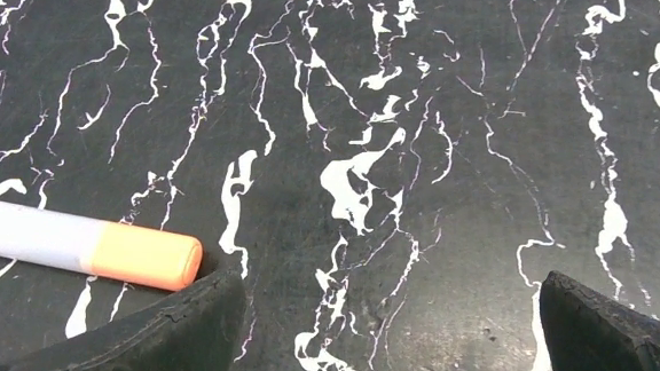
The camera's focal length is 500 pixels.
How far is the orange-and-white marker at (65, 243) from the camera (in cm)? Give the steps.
Real span ~ 2.3 cm
Endpoints: (61, 268), (71, 214)
Span in pixels = sqrt((71 - 61)**2 + (268 - 214)**2) = 55 px
Depth = focal length * real span / span in pixels = 500 * 2.3 / 55 = 20.9 cm
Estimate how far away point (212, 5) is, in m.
0.272
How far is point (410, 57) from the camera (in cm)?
26.3
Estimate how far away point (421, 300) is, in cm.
21.7
